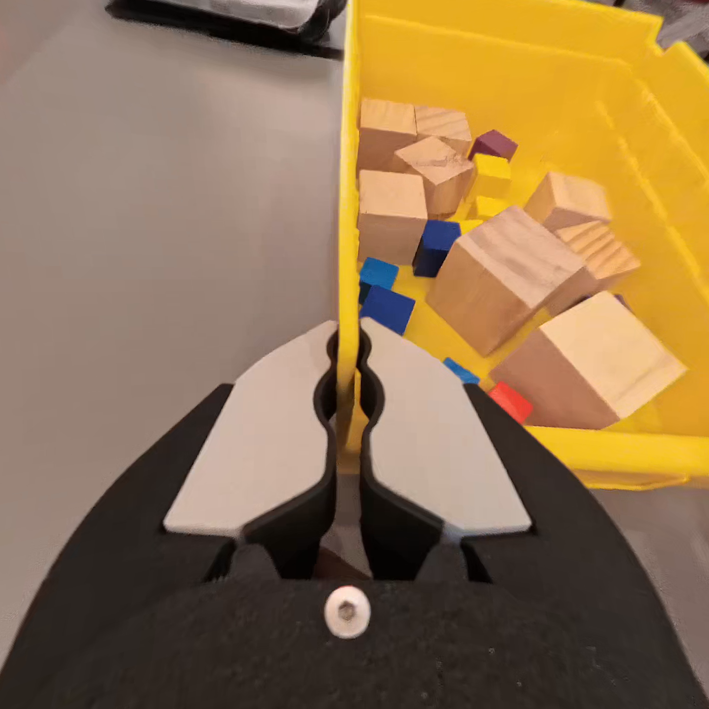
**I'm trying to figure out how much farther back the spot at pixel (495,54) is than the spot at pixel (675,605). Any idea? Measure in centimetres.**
Close to 9.6 cm.

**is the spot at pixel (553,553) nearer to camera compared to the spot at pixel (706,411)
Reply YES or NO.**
YES

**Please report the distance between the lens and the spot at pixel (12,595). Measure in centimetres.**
13.9 cm or so.

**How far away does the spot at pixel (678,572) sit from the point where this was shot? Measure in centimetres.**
Around 17.6 cm.

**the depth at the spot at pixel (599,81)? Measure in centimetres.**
27.7 cm, roughly.

